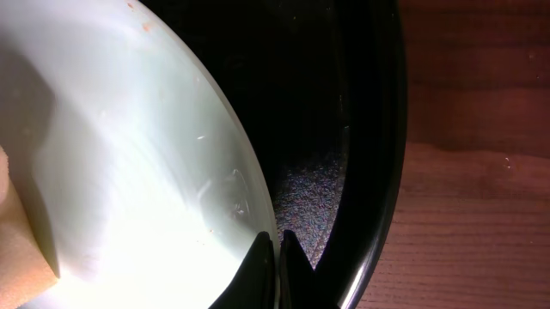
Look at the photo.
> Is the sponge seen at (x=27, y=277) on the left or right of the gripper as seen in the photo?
left
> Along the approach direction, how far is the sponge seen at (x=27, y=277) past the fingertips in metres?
0.014 metres
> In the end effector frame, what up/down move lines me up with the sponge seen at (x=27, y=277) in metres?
0.028 metres down
